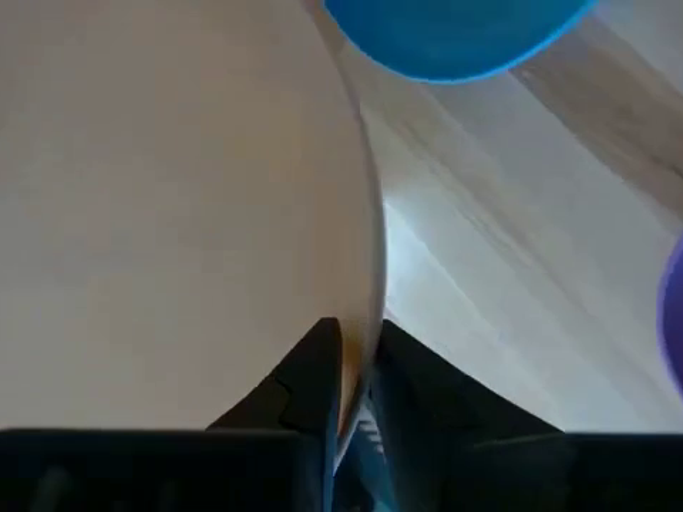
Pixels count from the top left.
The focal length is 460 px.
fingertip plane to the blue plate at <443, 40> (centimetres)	18.0
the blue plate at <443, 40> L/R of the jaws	right
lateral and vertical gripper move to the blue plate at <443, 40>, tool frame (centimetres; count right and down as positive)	5.8, -8.3
